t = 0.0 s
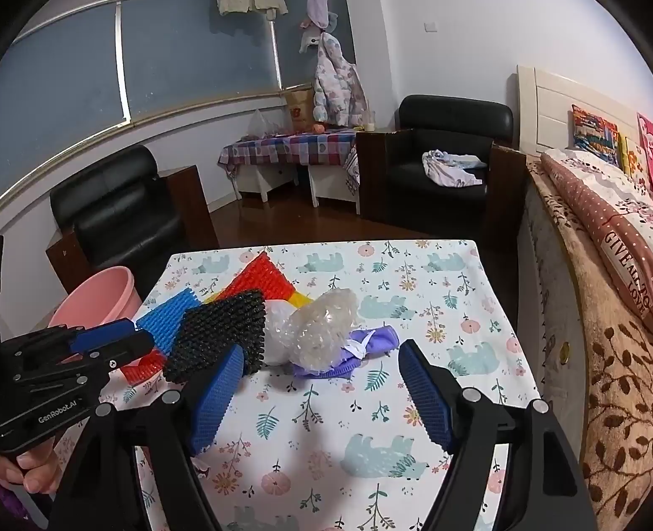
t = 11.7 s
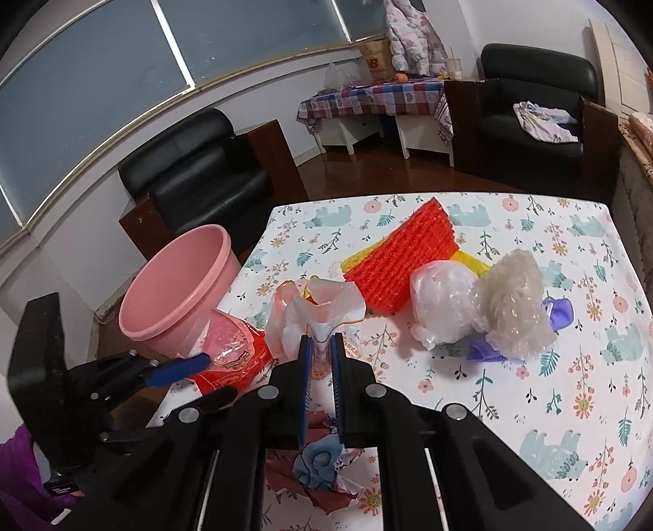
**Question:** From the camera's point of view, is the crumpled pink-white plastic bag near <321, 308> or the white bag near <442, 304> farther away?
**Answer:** The white bag.

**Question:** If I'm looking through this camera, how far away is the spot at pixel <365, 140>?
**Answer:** 2073mm.

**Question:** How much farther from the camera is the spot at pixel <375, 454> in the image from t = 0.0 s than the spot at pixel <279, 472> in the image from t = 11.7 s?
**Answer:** 29mm.

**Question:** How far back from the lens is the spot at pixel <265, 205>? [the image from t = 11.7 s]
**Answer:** 1280mm.

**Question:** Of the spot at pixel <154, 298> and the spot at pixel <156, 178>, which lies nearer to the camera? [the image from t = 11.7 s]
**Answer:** The spot at pixel <154, 298>.

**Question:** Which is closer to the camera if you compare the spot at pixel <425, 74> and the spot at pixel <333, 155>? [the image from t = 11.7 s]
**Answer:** The spot at pixel <425, 74>.

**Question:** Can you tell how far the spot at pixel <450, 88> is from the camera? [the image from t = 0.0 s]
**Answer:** 1365mm.

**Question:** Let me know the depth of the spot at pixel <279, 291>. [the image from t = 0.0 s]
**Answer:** 260mm.

